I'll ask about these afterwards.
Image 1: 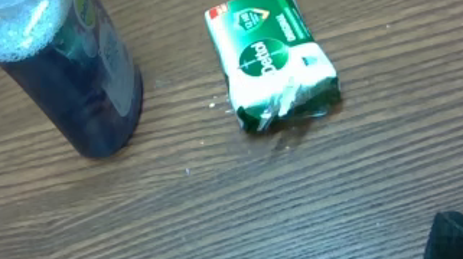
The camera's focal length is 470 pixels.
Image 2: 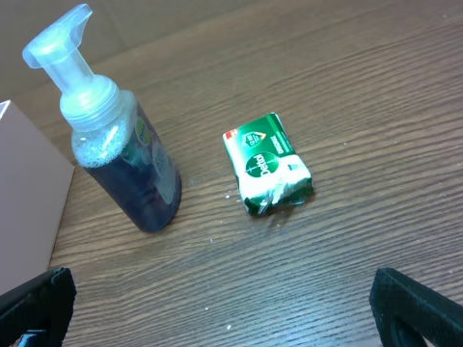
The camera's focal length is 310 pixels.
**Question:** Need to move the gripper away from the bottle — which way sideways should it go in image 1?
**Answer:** right

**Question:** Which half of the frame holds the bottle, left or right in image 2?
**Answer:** left

